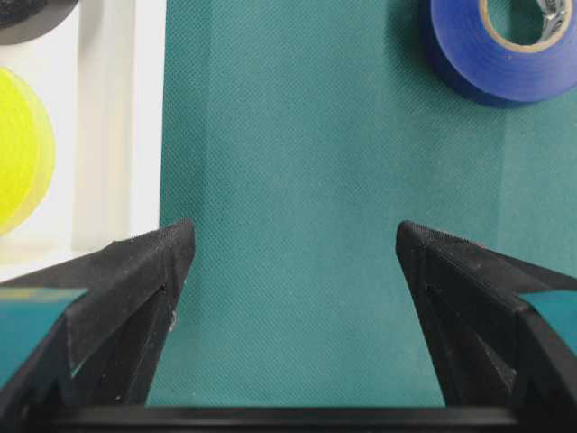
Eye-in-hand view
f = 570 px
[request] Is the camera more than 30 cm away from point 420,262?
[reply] no
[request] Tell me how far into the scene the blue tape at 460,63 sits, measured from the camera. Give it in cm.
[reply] Depth: 22.0 cm.
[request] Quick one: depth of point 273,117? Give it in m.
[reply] The camera is 0.234 m from point 273,117.
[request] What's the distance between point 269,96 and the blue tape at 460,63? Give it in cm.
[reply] I'd say 7.6 cm.
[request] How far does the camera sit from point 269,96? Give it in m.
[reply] The camera is 0.234 m from point 269,96.
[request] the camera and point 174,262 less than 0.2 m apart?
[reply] yes
